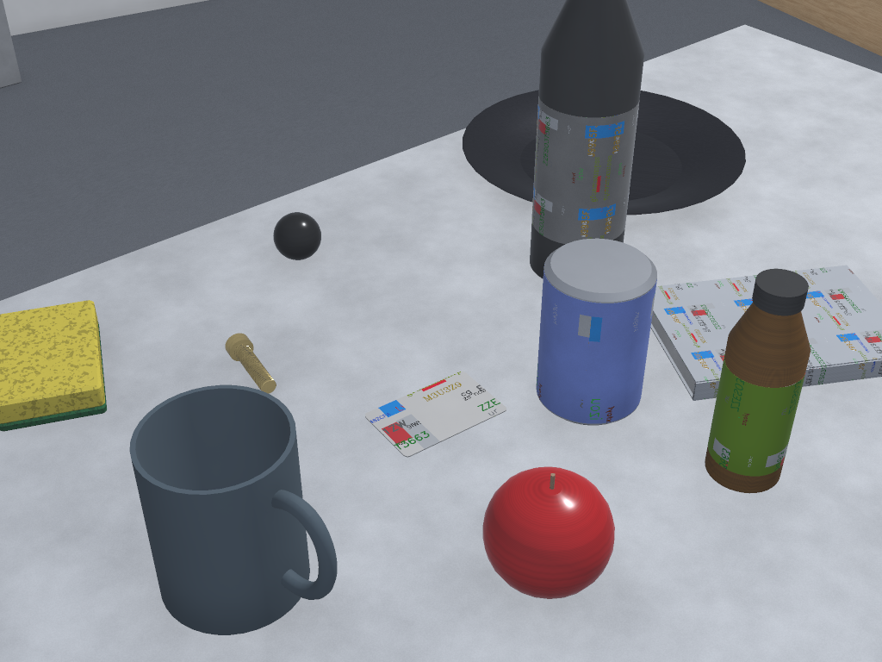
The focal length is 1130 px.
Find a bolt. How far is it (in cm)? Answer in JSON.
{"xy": [250, 361], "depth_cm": 81.0}
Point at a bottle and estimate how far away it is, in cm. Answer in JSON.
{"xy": [760, 385], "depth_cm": 67.1}
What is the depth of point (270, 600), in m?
0.63
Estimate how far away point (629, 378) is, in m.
0.75
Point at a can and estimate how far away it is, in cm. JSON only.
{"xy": [594, 330], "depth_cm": 72.3}
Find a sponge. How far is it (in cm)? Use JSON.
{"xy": [50, 365], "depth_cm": 78.8}
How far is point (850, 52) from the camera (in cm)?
330.0
